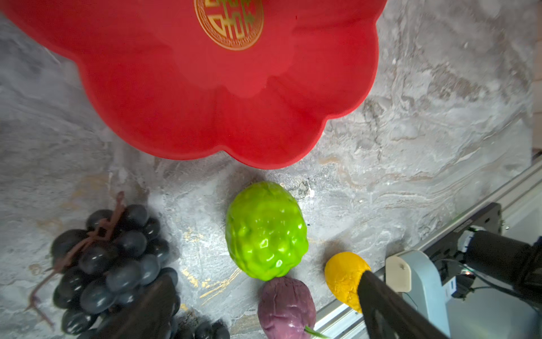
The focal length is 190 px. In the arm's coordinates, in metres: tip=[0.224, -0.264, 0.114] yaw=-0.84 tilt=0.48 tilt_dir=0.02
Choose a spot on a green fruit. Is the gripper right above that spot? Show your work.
Green fruit: pixel (266, 227)
Going straight down, the gripper lands at: (244, 245)
Offset right in the image ≈ 0.014 m
Offset up in the image ≈ 0.011 m
Image right, in the arm's axes = (cos(yaw), sin(yaw)) = (cos(-0.84), sin(-0.84)) = (0.667, -0.745)
Image up, in the arm's axes = (-sin(yaw), cos(yaw)) = (0.745, 0.667)
Move = offset right · image right + offset up · image up = 0.014 · (0.667, -0.745) + 0.011 · (0.745, 0.667) = (0.018, -0.003) m
Target = tip + move = (0.224, -0.264) + (0.018, -0.003) = (0.242, -0.267) m
Length of the move = √(0.018² + (-0.003)²) = 0.018 m
Lined up (within 0.02 m)? 0.018 < 0.02, so yes
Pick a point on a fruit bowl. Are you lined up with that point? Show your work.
Fruit bowl: pixel (206, 76)
Going straight down, the gripper lands at: (244, 245)
Offset right in the image ≈ -0.020 m
Offset up in the image ≈ 0.121 m
Image right, in the arm's axes = (cos(yaw), sin(yaw)) = (cos(-0.84), sin(-0.84)) = (0.667, -0.745)
Image up, in the arm's axes = (-sin(yaw), cos(yaw)) = (0.745, 0.667)
Move = offset right · image right + offset up · image up = -0.020 · (0.667, -0.745) + 0.121 · (0.745, 0.667) = (0.077, 0.096) m
Target = tip + move = (0.224, -0.264) + (0.077, 0.096) = (0.301, -0.168) m
Length of the move = √(0.077² + 0.096²) = 0.123 m
Lined up (within 0.02 m)? 0.123 ≥ 0.02, so no
